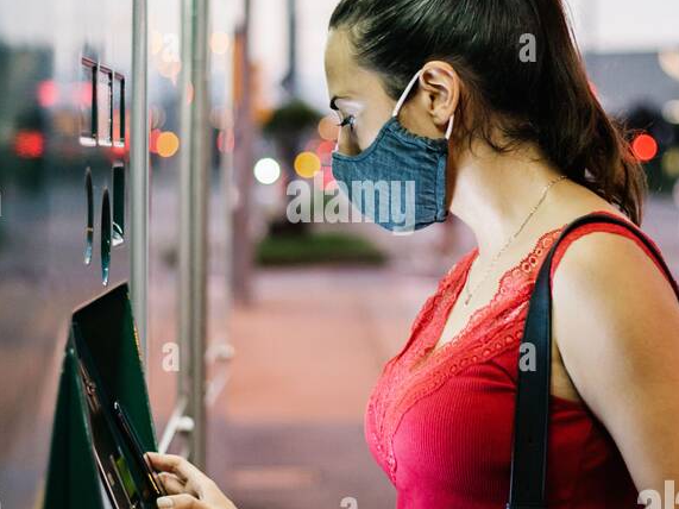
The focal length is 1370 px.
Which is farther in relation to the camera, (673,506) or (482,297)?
(482,297)

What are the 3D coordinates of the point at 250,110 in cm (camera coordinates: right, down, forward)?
(-121, -196, 1863)

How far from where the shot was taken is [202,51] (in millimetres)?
3464

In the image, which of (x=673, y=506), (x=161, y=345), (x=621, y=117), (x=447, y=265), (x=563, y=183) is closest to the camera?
(x=673, y=506)

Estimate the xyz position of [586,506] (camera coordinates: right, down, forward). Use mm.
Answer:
(283, 288, 1564)

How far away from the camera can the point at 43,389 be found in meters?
1.35

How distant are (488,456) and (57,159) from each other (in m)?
0.59

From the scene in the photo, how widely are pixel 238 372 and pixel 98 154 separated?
11.1 meters

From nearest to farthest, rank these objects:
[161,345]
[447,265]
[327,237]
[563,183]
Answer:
[563,183] → [161,345] → [447,265] → [327,237]

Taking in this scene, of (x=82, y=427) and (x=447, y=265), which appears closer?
(x=82, y=427)

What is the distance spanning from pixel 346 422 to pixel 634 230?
8.73m

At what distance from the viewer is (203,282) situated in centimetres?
363

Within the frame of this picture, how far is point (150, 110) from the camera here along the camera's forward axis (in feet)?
7.77

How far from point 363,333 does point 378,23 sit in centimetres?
1393

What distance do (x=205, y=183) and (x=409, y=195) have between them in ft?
6.82

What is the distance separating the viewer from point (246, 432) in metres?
9.81

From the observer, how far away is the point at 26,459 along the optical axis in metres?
1.28

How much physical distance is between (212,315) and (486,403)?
323 centimetres

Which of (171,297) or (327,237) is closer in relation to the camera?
(171,297)

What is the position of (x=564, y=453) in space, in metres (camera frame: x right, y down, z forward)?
(0.25, 0.22, 1.53)

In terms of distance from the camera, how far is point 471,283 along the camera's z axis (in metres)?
1.80

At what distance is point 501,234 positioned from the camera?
174 centimetres

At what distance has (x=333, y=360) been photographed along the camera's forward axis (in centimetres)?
1343
